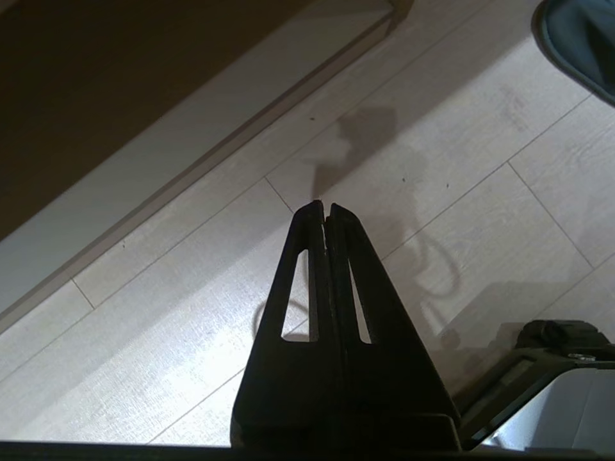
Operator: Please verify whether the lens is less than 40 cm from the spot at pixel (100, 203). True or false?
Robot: False.
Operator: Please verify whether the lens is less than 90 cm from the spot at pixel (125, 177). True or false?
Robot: True.
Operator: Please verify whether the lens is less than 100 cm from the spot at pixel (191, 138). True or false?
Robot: True.
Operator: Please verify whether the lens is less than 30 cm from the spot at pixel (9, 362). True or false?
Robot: False.
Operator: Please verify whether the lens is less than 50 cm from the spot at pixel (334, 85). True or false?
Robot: False.
